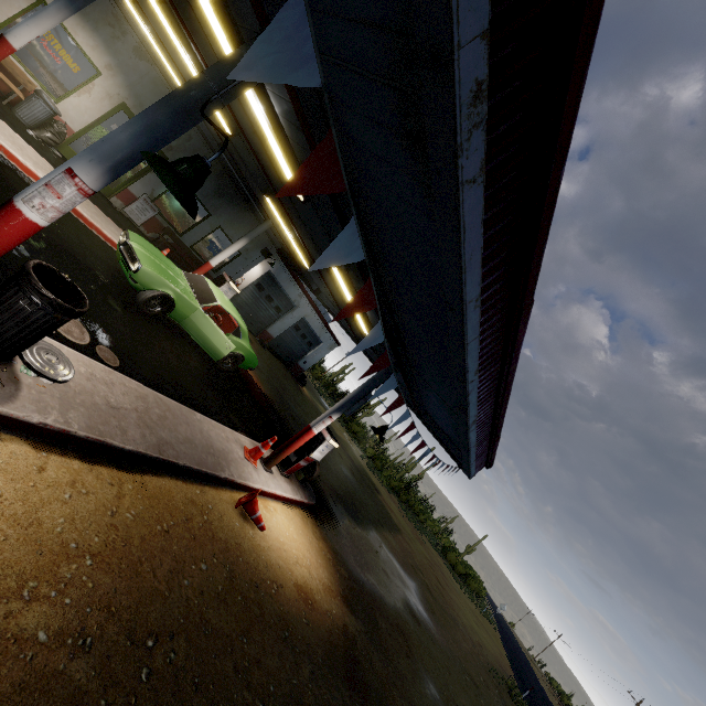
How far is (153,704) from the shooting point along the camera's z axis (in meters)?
2.79

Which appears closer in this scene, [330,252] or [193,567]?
[330,252]

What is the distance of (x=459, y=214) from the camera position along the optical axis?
2156 millimetres

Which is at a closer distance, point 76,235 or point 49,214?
point 49,214

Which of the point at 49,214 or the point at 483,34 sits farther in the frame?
the point at 49,214

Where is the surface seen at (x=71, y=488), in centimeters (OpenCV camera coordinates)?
(-282, 135, 354)

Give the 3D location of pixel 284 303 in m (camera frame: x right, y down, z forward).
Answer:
(-4.22, -3.01, 21.61)

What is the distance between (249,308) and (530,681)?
43.3 meters

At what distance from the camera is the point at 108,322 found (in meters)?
6.52

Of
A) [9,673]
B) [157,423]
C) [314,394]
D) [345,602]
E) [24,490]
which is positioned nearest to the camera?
[9,673]

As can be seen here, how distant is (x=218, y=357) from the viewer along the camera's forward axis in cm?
960

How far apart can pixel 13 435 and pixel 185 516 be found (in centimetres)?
221

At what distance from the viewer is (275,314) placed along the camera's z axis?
21.8 m

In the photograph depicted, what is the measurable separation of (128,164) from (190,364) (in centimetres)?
645

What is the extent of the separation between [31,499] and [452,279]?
4.09m

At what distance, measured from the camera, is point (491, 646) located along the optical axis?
24.4 metres

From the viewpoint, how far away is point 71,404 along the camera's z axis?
4.00 metres

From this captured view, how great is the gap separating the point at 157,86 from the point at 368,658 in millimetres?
16198

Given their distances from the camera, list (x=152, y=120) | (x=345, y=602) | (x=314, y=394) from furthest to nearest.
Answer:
(x=314, y=394) > (x=345, y=602) > (x=152, y=120)

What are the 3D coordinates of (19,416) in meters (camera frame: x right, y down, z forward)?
(-3.15, 0.60, 3.33)

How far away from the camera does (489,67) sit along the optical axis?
63.8 inches

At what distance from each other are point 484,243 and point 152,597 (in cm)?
440

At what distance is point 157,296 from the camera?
8.09m
